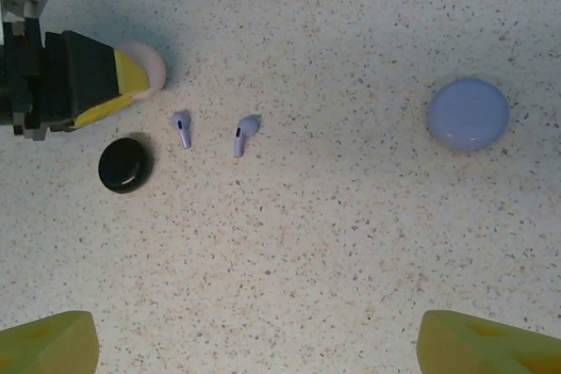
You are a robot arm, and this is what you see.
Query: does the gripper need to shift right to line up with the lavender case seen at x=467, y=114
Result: Yes.
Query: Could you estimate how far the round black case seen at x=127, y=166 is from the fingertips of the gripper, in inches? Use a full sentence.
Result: Distance from the claw tips to the round black case seen at x=127, y=166 is estimated at 11.2in.
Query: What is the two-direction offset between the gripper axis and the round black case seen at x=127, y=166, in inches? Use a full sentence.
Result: To center the round black case seen at x=127, y=166 on the tool axis, the gripper moves 4.2in left and 3.0in down.
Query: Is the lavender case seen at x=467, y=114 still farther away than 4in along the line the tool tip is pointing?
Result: Yes.
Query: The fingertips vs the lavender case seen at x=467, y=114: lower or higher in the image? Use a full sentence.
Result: The fingertips are lower in the image.
